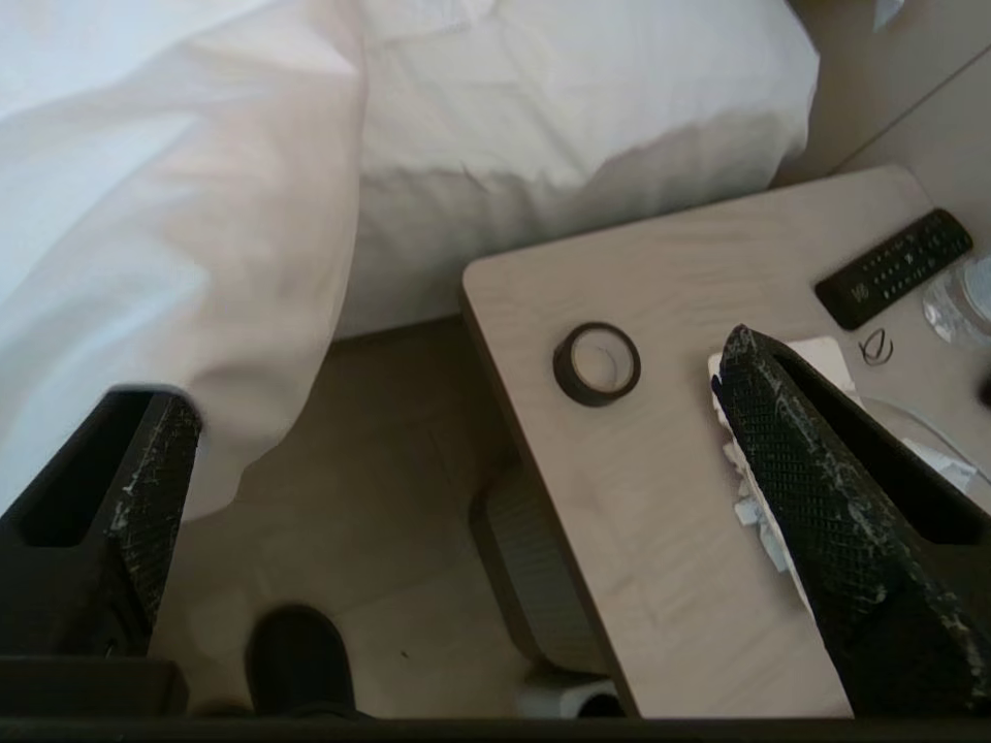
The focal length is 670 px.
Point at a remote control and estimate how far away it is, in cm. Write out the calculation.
Pixel: (893, 266)
Edges: (878, 244), (910, 291)
Apparent span = sqrt((910 - 878)**2 + (291 - 244)**2) = 57 px
Physical span ~ 4.5 cm
Distance from the camera = focal length * physical span / apparent span = 670 * 4.5 / 57 = 52.9 cm
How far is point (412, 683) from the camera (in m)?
0.863
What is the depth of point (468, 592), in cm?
90.7
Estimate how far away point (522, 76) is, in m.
0.448
